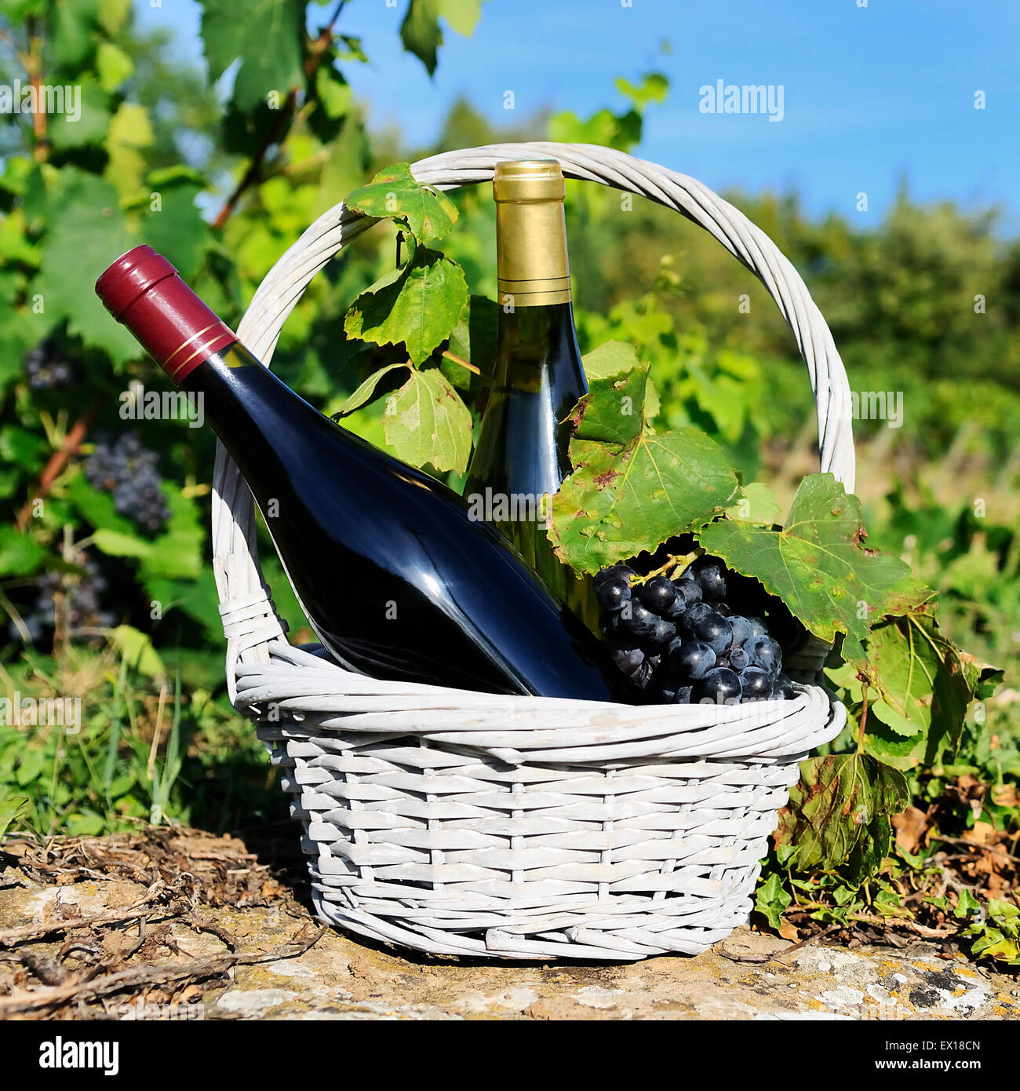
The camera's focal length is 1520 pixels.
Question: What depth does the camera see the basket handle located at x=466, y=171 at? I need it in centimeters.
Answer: Roughly 70.0 centimeters.

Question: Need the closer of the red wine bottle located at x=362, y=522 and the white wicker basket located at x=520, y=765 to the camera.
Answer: Pretty sure it's the white wicker basket.

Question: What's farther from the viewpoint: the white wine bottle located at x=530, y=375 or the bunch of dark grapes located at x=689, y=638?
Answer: The white wine bottle is further.

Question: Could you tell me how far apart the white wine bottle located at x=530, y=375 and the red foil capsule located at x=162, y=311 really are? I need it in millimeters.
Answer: Roughly 187 millimeters.

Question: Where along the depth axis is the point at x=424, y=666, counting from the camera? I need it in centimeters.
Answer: 67.3 centimeters or so.

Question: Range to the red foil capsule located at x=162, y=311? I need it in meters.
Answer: Depth: 0.651 meters.

